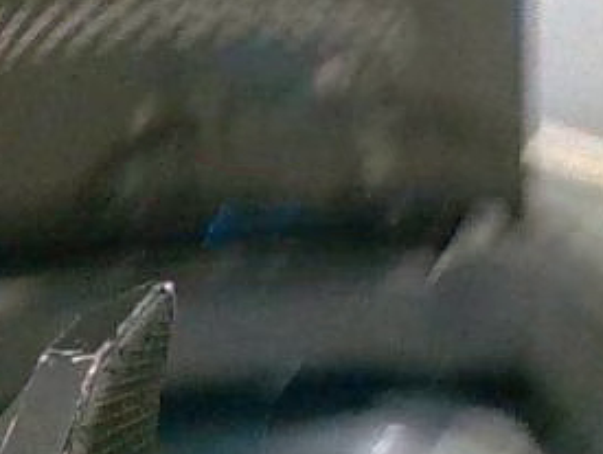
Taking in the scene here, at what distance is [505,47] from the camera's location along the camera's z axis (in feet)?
1.81

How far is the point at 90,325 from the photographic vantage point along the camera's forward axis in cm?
9.7

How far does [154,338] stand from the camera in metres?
0.10

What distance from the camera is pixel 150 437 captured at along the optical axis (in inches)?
3.92

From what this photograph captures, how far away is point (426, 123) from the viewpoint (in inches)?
21.73

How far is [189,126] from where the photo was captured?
53.1cm

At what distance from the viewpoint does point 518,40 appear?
0.55m

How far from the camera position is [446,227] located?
56.3 centimetres
